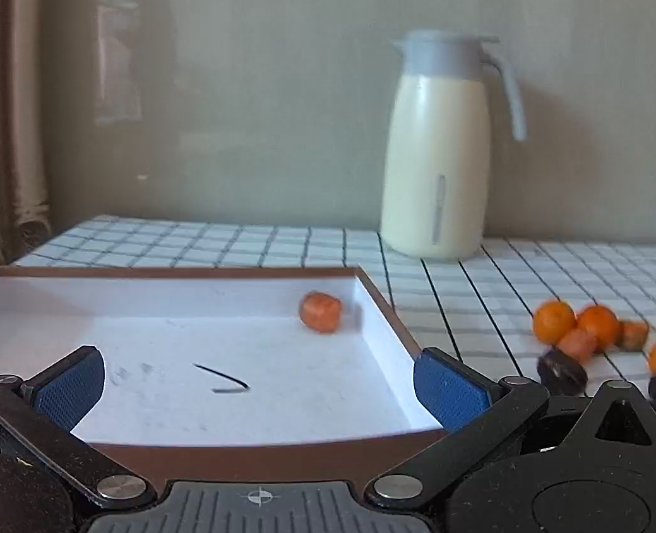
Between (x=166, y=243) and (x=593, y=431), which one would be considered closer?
(x=593, y=431)

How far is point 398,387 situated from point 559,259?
404 mm

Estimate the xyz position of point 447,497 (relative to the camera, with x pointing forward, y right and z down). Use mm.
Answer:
(67, 20, 36)

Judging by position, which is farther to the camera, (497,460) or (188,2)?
(188,2)

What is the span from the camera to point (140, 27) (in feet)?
1.97

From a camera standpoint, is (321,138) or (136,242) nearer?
(136,242)

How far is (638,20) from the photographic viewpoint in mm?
560

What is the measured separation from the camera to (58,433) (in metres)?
0.07

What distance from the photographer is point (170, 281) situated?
378 mm

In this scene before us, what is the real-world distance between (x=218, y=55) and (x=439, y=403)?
621 millimetres

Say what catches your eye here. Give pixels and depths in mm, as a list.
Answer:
- checked cloth (482, 294): 486 mm
- loose fruits (577, 336): 350 mm
- box (261, 455): 198 mm

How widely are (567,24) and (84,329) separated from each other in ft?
2.41

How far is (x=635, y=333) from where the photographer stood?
0.36 metres

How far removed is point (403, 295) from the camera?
0.48 metres

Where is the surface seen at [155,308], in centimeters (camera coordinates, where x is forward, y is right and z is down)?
(38.2, -14.6, 3.7)

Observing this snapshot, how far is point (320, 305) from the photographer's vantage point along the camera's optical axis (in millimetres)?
386

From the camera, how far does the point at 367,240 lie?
63.0 centimetres

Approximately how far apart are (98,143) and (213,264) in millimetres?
327
